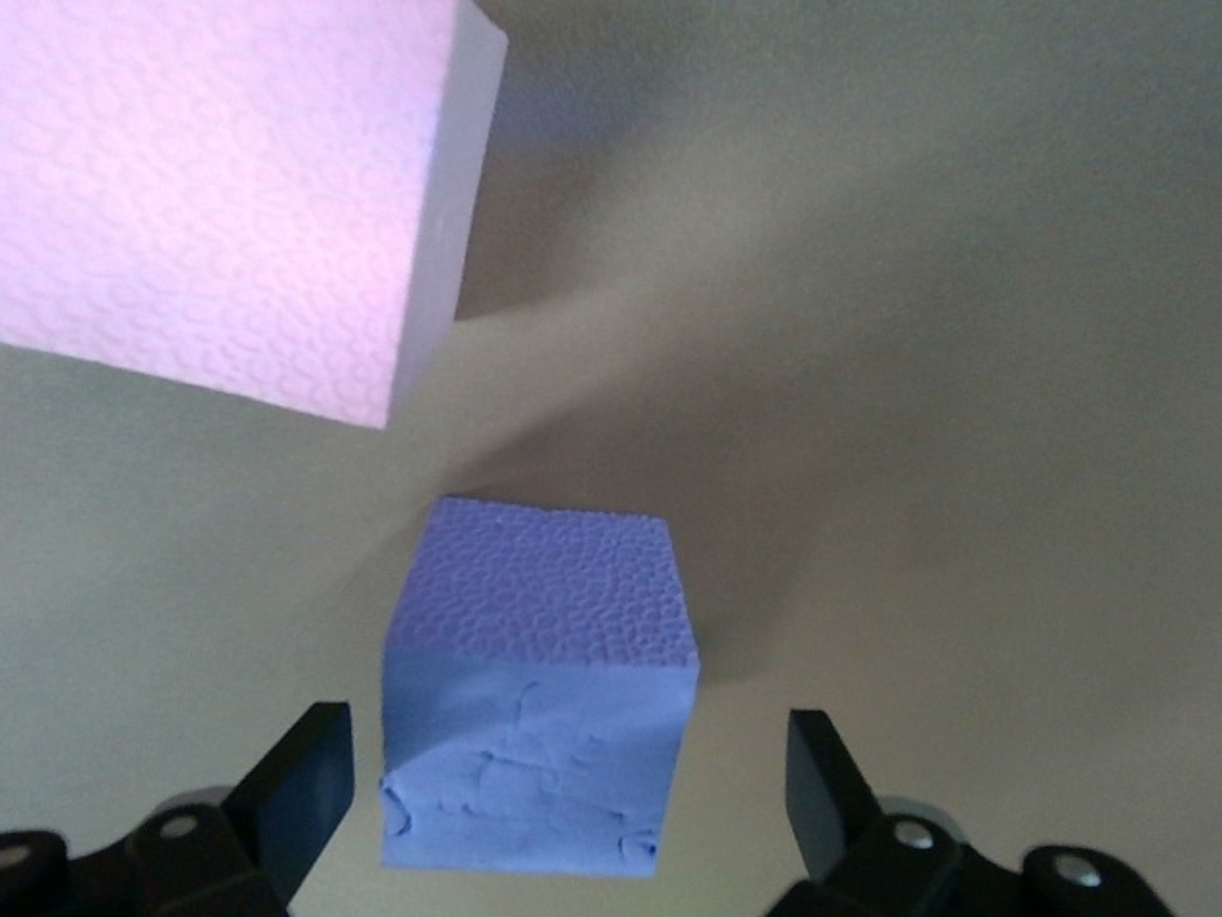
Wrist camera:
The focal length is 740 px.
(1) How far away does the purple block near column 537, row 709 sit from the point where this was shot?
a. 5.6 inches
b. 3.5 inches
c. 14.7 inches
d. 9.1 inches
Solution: a. 5.6 inches
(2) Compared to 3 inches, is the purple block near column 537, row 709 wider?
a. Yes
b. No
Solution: b. No
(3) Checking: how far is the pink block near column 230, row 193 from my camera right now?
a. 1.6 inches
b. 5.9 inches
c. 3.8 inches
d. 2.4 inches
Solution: c. 3.8 inches
